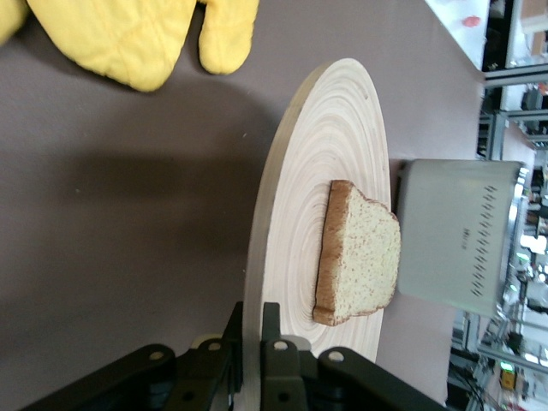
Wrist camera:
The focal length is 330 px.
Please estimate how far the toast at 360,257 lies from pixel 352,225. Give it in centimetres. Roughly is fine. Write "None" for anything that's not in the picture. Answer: 4 centimetres
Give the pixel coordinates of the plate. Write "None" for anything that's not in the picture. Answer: 325,154
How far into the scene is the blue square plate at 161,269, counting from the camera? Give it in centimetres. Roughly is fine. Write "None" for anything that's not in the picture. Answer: None
